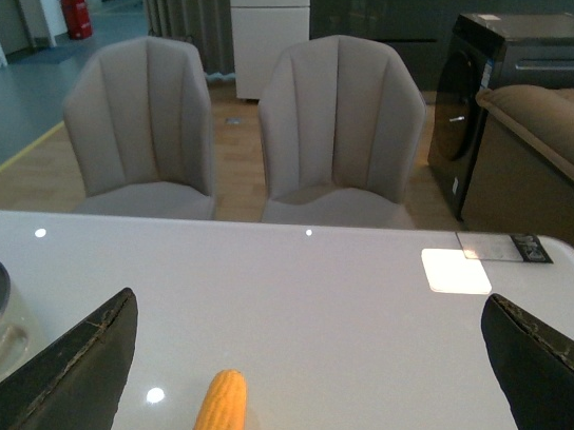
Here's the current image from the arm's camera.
1. Compare the depth of point (316, 83) and point (230, 371); which is closer to the camera?
1) point (230, 371)
2) point (316, 83)
1
2. Not the pixel distance, the real one: how far is point (117, 175) from point (191, 311)?
1) 965mm
2) 1365mm
1
3. Is point (383, 198) nearer the camera than point (191, 311), or is it the reverse?
1) point (191, 311)
2) point (383, 198)
1
4. Can you tell if point (106, 351) is more than 200mm away from the camera?
1) No
2) Yes
1
